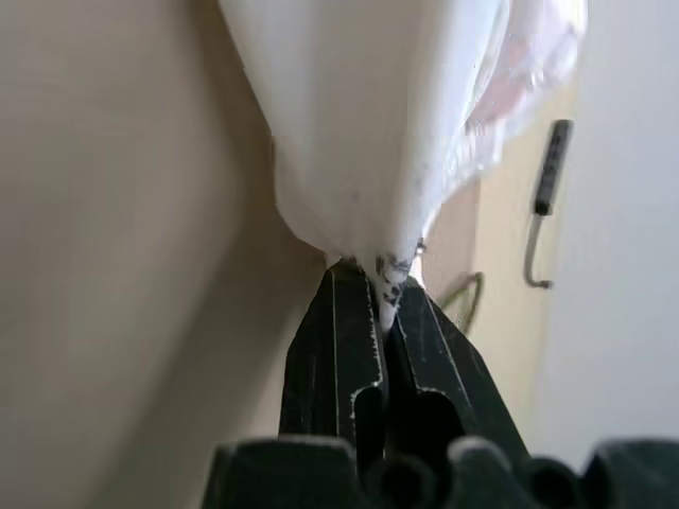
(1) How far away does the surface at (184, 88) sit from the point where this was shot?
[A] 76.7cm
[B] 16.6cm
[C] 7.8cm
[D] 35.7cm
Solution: [C] 7.8cm
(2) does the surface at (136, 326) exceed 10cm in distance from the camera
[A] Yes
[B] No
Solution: [B] No
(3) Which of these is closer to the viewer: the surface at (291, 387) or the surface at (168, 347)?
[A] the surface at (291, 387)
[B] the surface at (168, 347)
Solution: [A] the surface at (291, 387)
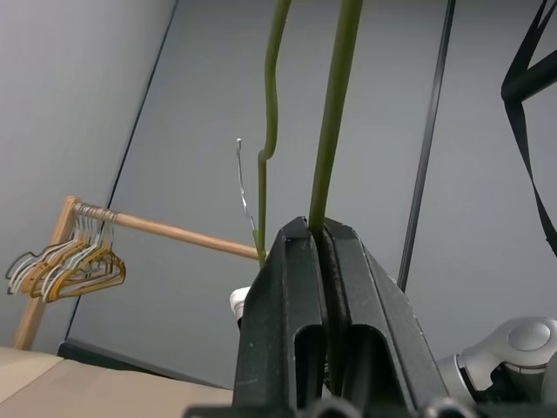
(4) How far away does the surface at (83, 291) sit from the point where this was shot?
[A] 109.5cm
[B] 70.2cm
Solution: [B] 70.2cm
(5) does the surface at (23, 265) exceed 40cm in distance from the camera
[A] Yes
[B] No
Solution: [A] Yes
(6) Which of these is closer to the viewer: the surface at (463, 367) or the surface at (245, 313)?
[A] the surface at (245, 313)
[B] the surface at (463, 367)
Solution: [A] the surface at (245, 313)
